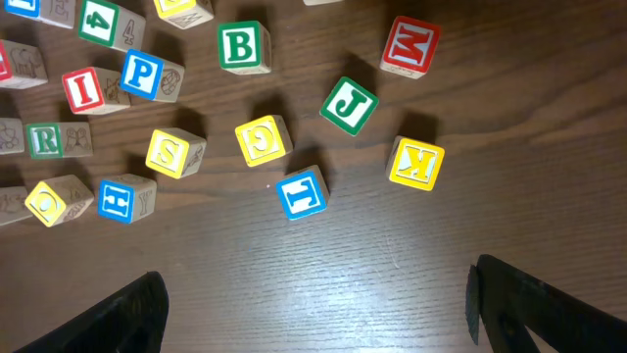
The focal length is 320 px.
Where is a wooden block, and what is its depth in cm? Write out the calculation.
Pixel: (60, 199)
Endpoints: (41, 181), (77, 217)
Span in the image = √((77 - 41)² + (217 - 181)²) = 51 px
True span ≈ 4.3 cm
Depth = focal length · true span / span in the image = 320 · 4.3 / 51 = 27.0 cm
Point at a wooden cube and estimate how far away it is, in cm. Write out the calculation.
Pixel: (23, 70)
Endpoints: (24, 44), (24, 88)
Span in the image = 88 - 44 = 44 px
True span ≈ 3.6 cm
Depth = focal length · true span / span in the image = 320 · 3.6 / 44 = 26.2 cm
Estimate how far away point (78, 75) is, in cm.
23.8
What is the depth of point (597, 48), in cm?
21.4
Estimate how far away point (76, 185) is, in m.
0.28
